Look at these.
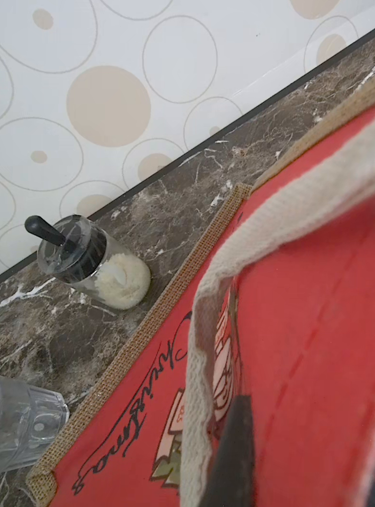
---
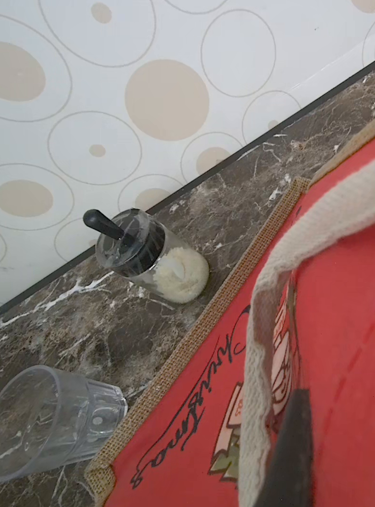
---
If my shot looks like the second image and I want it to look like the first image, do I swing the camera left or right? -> right
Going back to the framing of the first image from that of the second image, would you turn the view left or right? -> right
